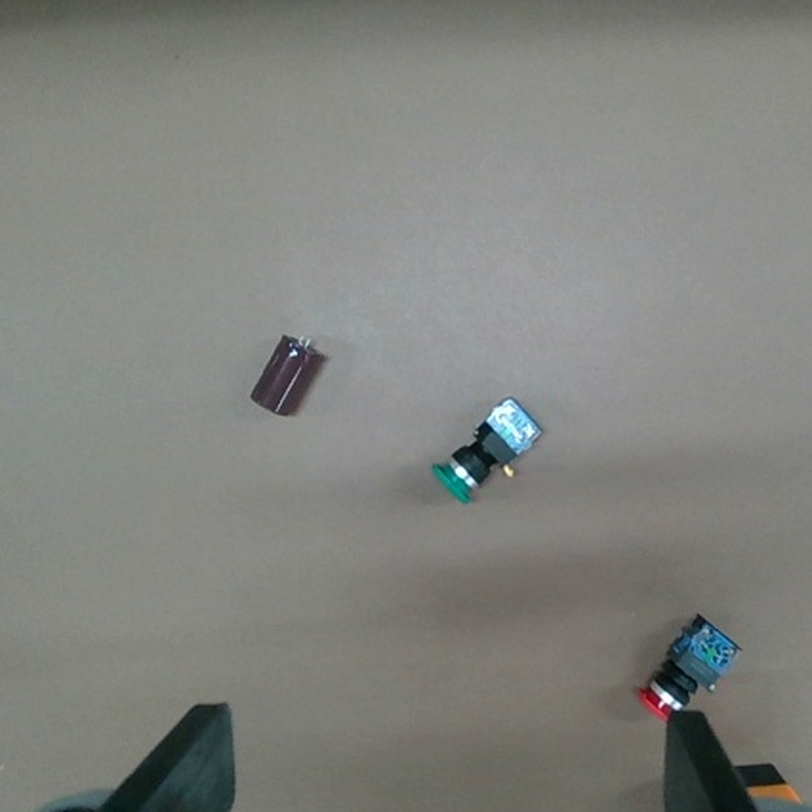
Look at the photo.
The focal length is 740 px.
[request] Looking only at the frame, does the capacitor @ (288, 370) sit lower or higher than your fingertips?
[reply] The capacitor @ (288, 370) is higher in the frame.
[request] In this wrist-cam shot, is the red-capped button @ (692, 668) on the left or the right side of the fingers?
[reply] Relative to my fingers, the red-capped button @ (692, 668) is on my right.
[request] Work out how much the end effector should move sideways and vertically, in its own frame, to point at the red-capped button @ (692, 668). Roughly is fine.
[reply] In the end effector's frame, pointing the fingers straight at the red-capped button @ (692, 668) calls for a shift of 15 cm right and 14 cm down.
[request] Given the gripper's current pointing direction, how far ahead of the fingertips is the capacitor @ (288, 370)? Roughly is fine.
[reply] The along-axis distance from the fingertips to the capacitor @ (288, 370) works out to 36 cm.
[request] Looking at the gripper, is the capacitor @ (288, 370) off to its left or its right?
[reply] In this image, the capacitor @ (288, 370) sits on the gripper's left.
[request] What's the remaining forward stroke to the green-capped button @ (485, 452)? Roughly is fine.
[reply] The forward offset of the green-capped button @ (485, 452) from the gripper's fingertips along the gripper's pointing direction is 36 cm.
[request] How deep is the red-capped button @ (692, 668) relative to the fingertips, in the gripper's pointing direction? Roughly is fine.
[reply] For the fingertips to be even with the red-capped button @ (692, 668), the arm must advance 36 cm.
